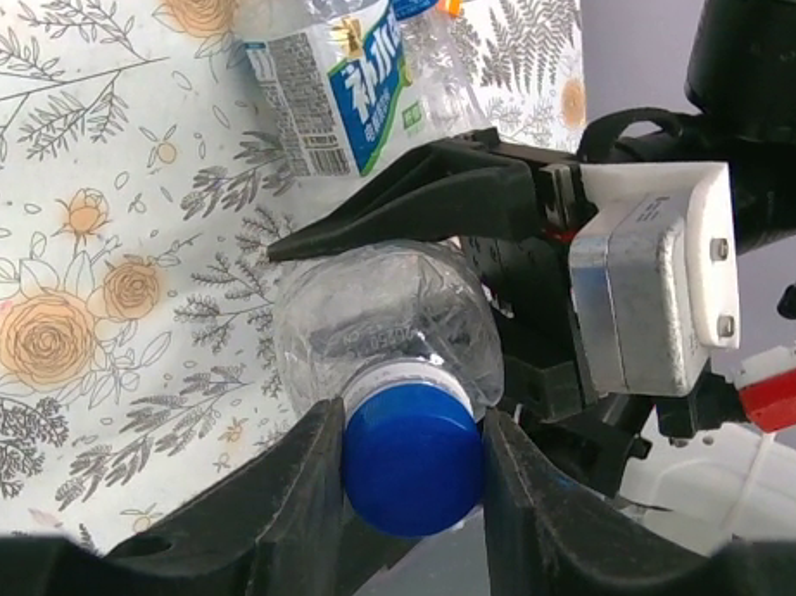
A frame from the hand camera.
Input: Rotating the picture 90 degrees counterclockwise, which would sit farther right, the blue cap at (413,472) or the bottle at (384,327)?
A) the bottle
B) the blue cap
Output: B
Input: If this photo were flipped upside down, would the blue cap at (413,472) appear below the bottle at (384,327)?
A) no
B) yes
Output: A
